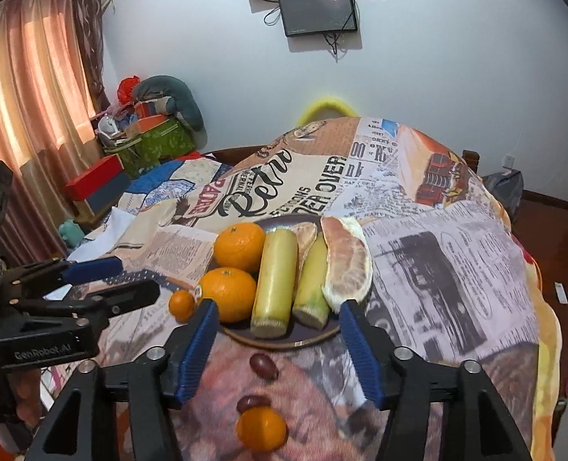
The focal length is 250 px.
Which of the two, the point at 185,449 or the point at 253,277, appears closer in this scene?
the point at 185,449

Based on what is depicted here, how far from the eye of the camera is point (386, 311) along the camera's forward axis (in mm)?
224

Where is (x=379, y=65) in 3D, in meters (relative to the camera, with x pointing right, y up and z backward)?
(0.527, 0.916, -1.086)

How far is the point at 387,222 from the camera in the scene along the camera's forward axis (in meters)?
0.33

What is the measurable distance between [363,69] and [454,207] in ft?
3.84

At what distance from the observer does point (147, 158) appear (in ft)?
4.53

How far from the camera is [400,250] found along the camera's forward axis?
0.28 m

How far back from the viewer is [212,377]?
19.3 centimetres

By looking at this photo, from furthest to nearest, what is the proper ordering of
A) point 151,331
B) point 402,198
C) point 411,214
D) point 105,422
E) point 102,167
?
point 102,167, point 402,198, point 411,214, point 151,331, point 105,422

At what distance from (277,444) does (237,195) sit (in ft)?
1.40

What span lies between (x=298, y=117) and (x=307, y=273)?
4.620 feet

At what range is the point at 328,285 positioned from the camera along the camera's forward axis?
0.22 meters

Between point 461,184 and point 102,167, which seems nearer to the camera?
point 461,184

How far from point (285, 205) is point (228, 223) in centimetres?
10.6

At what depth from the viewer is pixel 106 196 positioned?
916mm

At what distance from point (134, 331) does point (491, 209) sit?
2.021 ft

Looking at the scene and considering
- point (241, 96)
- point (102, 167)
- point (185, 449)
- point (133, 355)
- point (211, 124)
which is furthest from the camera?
point (211, 124)

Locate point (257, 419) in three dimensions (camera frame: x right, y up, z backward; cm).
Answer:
(-1.9, -13.4, -14.0)

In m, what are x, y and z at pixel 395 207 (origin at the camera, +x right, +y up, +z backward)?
(0.178, 0.038, -0.373)

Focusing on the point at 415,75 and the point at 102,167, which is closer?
the point at 102,167

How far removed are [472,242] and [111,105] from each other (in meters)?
2.28

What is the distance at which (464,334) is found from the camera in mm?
191

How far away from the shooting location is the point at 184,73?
1381mm
